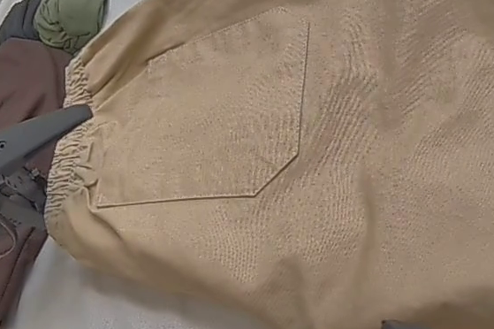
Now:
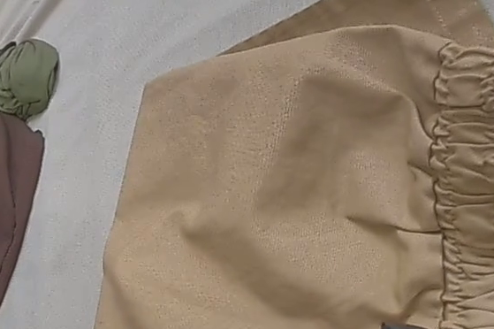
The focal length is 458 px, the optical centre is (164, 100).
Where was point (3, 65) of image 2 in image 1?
[51, 0]
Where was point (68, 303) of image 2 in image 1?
hidden
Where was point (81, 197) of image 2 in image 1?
hidden
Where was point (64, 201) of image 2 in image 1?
hidden
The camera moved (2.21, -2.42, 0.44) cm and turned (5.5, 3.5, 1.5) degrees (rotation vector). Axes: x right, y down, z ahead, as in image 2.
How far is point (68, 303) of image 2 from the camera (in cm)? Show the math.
Same point in image 1: hidden, so can't triangulate
Estimated depth ~ 31.9 cm
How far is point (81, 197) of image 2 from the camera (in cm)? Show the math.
Same point in image 1: hidden, so can't triangulate
Estimated depth ~ 37.2 cm
